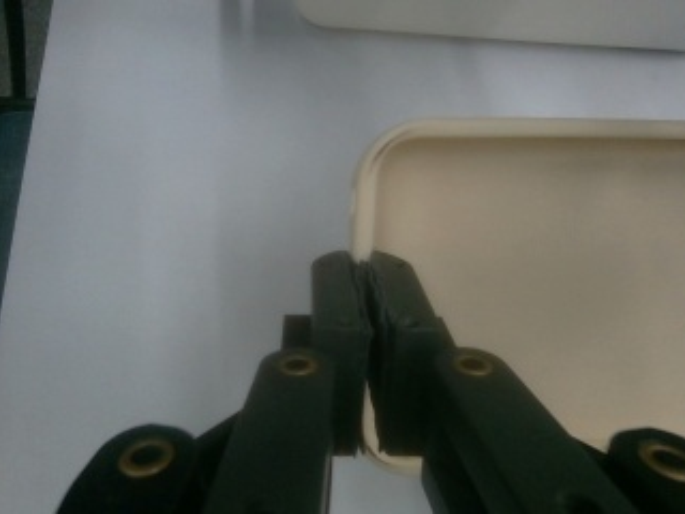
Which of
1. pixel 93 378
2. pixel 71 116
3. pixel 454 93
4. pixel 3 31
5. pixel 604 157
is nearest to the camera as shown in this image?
pixel 604 157

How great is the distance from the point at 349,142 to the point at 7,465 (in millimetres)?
187

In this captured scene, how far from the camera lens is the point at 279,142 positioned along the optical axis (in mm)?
216

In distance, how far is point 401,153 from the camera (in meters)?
0.12

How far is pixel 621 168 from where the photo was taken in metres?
0.13

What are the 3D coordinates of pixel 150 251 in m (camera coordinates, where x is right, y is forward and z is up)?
(-0.078, 0.186, 0.002)

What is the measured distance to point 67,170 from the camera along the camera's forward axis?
0.627ft

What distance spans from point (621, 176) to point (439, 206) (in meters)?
0.05

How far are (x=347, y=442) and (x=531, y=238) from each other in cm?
7.9

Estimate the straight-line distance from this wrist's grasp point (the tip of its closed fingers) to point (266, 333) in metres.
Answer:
0.08

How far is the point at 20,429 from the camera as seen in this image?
154mm

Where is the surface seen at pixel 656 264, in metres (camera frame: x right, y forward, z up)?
(0.085, 0.131, -0.002)

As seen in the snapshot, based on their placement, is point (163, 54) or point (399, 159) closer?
point (399, 159)

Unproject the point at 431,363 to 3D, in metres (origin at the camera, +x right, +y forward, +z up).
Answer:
(0.014, 0.074, -0.017)

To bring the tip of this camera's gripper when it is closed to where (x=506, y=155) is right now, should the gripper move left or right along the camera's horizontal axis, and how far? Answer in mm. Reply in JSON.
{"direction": "right", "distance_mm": 40}

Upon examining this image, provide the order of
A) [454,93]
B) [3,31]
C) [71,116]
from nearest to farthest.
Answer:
[71,116] → [454,93] → [3,31]

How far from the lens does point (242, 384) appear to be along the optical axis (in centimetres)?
17.5

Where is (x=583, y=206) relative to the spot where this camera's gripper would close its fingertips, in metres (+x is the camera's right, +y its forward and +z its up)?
(0.062, 0.014, 0.020)

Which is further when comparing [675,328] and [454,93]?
[454,93]

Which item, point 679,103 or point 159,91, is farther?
point 679,103

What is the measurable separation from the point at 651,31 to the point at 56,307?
33.2 centimetres

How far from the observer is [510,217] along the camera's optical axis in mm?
126

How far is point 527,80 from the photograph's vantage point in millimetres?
262

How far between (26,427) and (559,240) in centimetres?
18.2

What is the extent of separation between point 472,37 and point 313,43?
0.288 feet

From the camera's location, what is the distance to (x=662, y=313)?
0.434ft

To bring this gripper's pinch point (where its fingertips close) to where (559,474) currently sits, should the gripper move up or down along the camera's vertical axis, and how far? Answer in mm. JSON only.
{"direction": "down", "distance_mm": 17}
